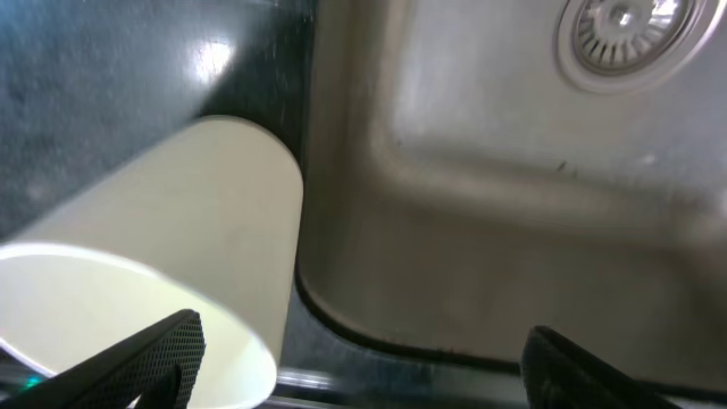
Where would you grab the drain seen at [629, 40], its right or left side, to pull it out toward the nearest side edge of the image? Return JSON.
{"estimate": "right"}
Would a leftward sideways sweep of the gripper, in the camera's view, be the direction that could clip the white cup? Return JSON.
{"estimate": "yes"}
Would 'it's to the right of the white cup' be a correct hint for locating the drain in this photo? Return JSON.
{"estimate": "yes"}
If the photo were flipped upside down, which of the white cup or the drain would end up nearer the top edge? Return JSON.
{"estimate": "the white cup"}
